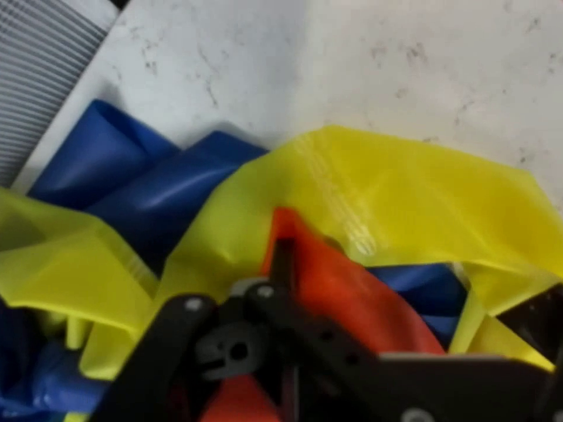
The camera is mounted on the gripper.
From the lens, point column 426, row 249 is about 6 inches away.
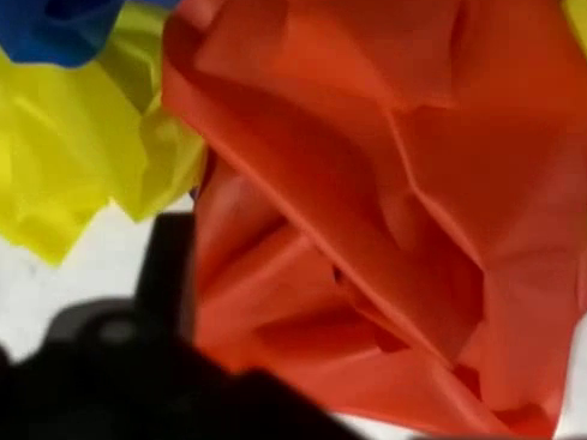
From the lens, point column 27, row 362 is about 5 inches away.
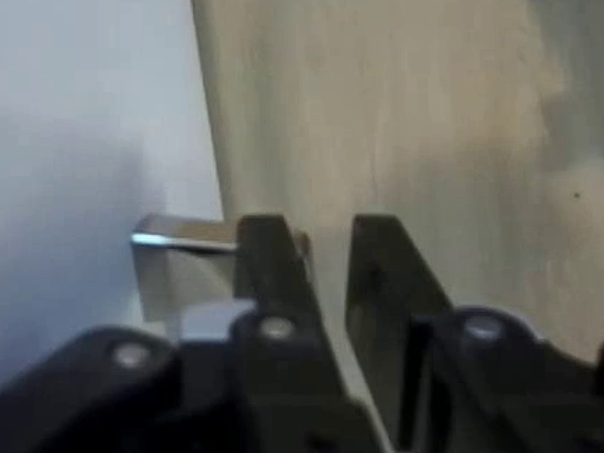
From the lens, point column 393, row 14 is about 36 inches away.
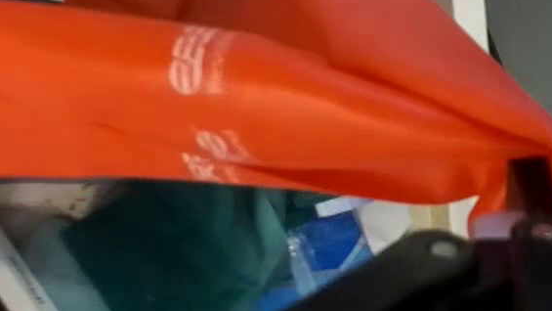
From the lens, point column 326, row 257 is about 18 inches away.
